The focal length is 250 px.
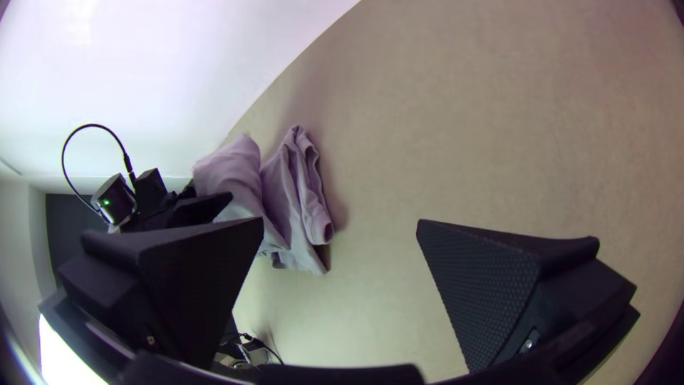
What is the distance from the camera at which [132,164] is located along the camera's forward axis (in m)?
0.756

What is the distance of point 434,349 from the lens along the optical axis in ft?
0.649

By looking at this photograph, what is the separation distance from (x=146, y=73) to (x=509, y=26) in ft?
1.884

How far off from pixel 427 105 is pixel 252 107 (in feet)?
1.431

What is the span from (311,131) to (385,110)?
13.7cm

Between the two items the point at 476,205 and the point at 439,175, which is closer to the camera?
the point at 476,205

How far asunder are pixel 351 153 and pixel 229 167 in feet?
0.579

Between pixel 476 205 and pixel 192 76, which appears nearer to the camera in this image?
pixel 476 205

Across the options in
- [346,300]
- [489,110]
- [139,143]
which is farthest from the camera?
[139,143]

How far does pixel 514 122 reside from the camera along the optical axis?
0.161 metres

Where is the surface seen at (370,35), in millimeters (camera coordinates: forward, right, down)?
(274, 37, -159)

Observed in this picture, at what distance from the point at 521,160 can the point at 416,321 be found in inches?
7.85

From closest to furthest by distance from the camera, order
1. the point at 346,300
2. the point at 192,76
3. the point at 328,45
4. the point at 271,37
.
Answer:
1. the point at 346,300
2. the point at 328,45
3. the point at 271,37
4. the point at 192,76

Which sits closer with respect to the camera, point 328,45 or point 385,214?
point 385,214

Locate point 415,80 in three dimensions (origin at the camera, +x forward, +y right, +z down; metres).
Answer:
(0.233, 0.076, -0.084)

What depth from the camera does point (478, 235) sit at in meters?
0.063

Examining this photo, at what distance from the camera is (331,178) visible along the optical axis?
32.6 cm

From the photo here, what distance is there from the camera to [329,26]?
0.364 m

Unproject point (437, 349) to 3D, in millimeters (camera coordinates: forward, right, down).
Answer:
(196, 107, 207)

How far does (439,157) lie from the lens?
21.5cm

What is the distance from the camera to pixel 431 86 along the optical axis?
219mm

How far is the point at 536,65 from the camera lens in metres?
0.140

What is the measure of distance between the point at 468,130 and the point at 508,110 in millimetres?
42
